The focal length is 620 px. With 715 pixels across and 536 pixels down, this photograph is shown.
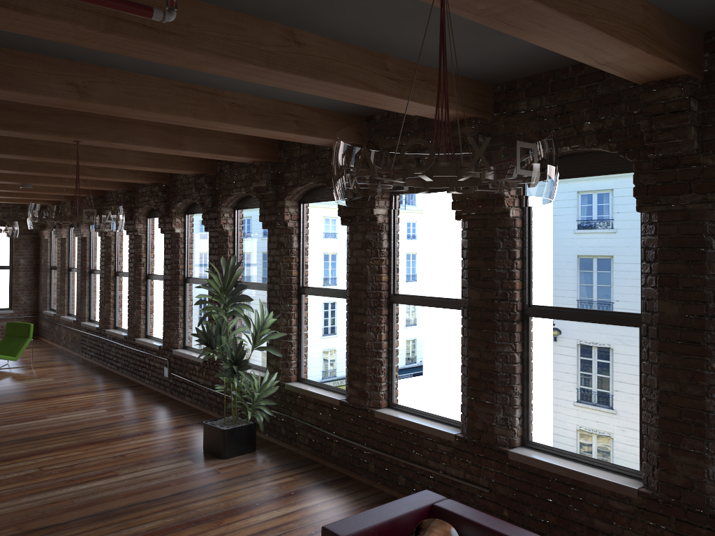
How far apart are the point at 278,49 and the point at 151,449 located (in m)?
4.95

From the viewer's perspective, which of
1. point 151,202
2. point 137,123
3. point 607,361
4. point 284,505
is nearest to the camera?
point 607,361

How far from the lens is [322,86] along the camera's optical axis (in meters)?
3.70

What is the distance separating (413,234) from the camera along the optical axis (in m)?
5.58

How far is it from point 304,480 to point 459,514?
2471 millimetres

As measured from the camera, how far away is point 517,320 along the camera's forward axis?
4599mm

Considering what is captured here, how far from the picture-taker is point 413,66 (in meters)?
4.09

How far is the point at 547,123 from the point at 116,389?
25.7 ft

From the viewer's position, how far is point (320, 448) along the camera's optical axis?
20.5 feet

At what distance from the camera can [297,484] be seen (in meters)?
5.67

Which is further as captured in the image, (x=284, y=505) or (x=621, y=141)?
(x=284, y=505)

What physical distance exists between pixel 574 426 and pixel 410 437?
1.50m

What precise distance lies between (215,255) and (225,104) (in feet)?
11.7

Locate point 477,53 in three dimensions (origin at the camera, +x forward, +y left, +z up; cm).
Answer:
(390, -76, 117)

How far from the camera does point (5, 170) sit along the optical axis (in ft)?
25.4

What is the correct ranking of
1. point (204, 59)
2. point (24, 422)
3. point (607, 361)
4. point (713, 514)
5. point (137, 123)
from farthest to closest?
point (24, 422) > point (137, 123) > point (607, 361) > point (713, 514) > point (204, 59)

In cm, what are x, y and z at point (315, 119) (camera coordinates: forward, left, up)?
(538, 37, 104)

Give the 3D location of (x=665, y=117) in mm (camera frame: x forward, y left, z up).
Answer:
(3496, -1739, 689)

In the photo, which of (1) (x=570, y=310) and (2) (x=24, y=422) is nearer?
(1) (x=570, y=310)

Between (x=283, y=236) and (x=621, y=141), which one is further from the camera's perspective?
(x=283, y=236)

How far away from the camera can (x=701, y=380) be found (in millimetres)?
3529

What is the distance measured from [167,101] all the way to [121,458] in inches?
152

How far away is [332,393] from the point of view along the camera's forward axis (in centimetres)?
628
